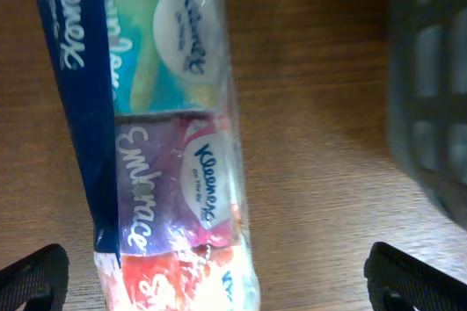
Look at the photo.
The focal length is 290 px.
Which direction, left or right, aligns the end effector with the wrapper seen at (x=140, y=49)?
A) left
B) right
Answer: A
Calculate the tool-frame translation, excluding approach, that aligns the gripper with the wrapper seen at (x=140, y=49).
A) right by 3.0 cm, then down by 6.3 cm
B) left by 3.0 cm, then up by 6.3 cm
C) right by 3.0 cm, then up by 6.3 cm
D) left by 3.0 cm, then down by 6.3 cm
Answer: B
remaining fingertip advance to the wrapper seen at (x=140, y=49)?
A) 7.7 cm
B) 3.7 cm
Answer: B
